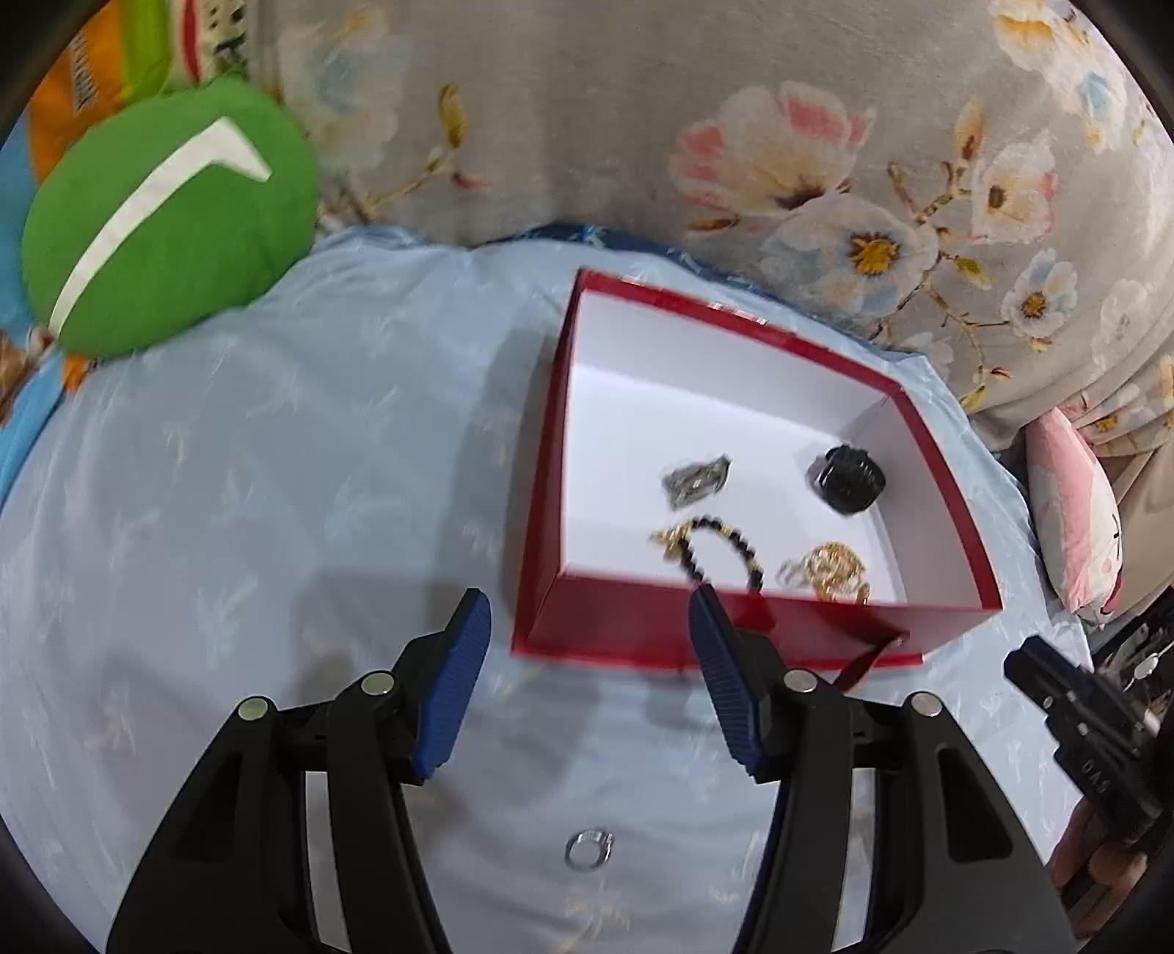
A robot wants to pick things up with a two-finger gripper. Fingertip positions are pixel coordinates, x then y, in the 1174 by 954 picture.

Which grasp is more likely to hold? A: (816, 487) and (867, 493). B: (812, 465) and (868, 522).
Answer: B

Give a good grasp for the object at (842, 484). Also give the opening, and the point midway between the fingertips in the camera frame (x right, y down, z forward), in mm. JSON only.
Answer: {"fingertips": [[816, 463], [869, 517]], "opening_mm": 70, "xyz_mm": [224, 12, 350]}

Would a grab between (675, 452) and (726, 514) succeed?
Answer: Yes

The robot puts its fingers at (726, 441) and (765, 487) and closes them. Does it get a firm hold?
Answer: No

